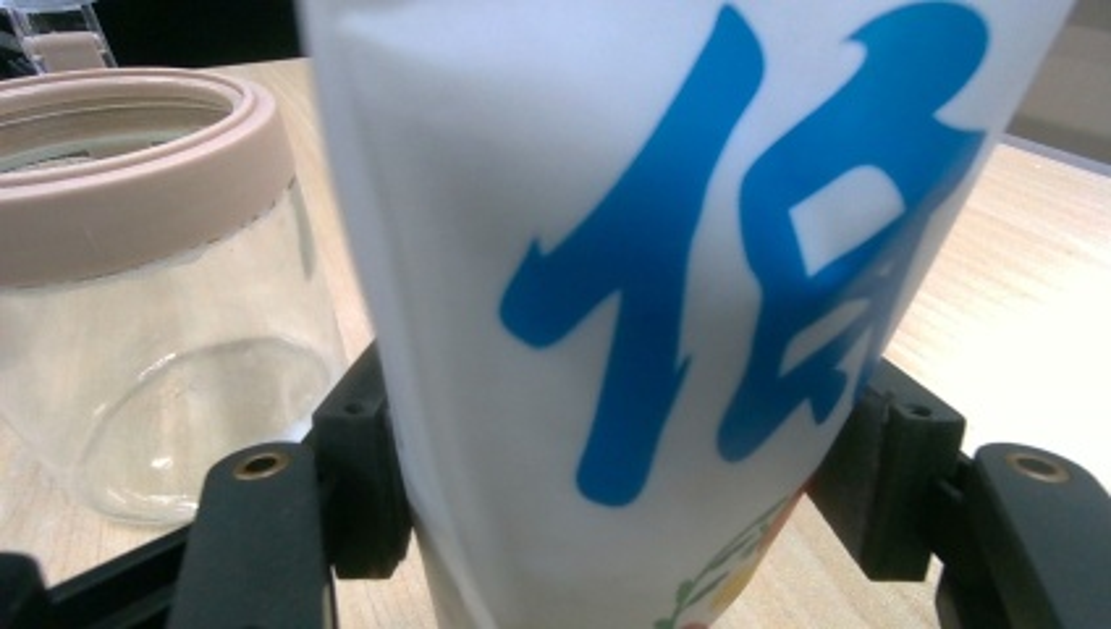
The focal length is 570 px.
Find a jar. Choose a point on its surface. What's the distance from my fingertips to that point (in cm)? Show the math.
Where the fingertips would meet: at (599, 348), depth ≈ 11.2 cm
Jar: at (171, 352), depth ≈ 12.0 cm
Ahead = object depth − fingertip depth = 12.0 − 11.2 = 0.8 cm
Right of the fingertips ≈ -9.0 cm
Down from the fingertips ≈ 0.2 cm
Distance = √(ahead² + right² + down²) = √(0.8² + (-9.0)² + 0.2²) = 9.0 cm
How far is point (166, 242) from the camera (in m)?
0.106
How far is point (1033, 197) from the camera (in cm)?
33.7
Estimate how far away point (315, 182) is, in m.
0.318
